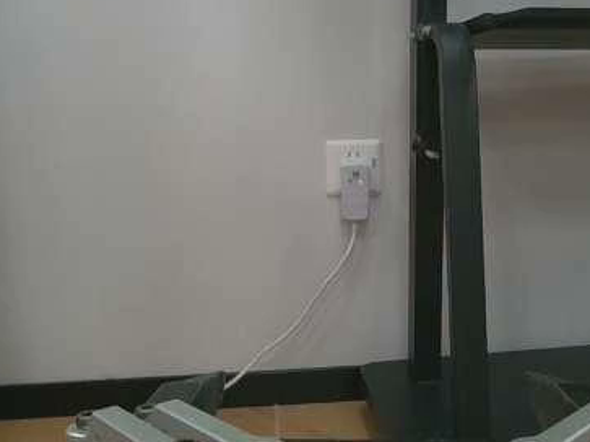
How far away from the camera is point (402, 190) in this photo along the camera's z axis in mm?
993

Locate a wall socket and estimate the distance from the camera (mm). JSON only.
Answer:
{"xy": [355, 169], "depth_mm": 950}

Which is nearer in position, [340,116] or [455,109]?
[455,109]

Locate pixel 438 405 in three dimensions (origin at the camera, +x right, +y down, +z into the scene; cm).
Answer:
(19.4, 25.0, 84.1)

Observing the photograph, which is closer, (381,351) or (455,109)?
(455,109)

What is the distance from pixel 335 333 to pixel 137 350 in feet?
1.045

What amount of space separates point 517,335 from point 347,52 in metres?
0.543

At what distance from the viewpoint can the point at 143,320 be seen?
1.023m

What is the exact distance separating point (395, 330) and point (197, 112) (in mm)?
467

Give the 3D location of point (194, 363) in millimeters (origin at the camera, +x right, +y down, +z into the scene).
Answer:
(-161, 231, 1038)

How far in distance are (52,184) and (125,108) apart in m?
0.160

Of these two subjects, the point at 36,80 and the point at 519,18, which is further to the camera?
the point at 36,80

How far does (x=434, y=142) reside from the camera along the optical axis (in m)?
0.825

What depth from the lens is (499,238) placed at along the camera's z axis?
1013 mm

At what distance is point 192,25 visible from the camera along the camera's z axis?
93.9 cm

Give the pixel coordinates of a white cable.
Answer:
(304, 314)

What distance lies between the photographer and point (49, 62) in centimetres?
94.4

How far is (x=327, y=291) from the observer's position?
1.021 meters

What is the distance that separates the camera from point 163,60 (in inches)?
37.30
